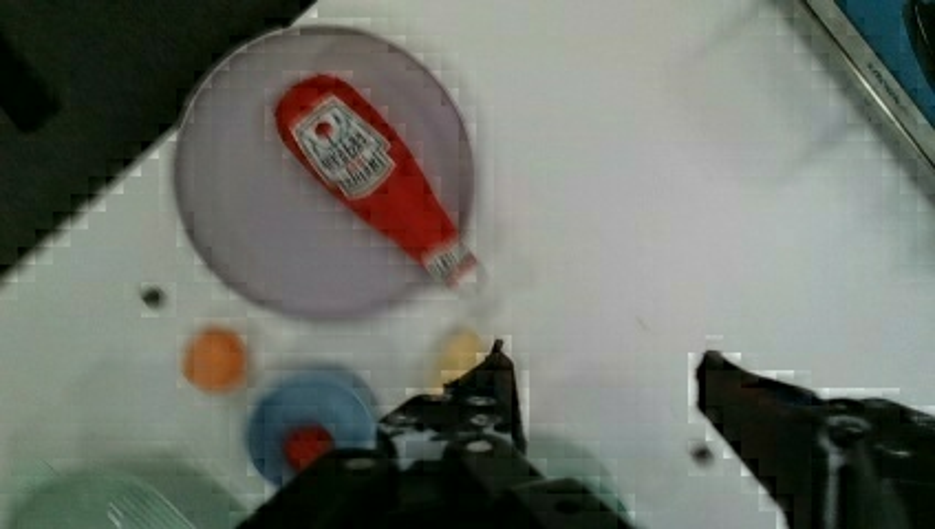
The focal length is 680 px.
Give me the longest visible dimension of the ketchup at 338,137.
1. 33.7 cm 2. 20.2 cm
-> 2
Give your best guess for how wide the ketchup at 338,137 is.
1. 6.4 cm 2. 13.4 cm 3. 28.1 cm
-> 1
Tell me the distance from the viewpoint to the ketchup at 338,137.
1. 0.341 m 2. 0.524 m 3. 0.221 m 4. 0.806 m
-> 2
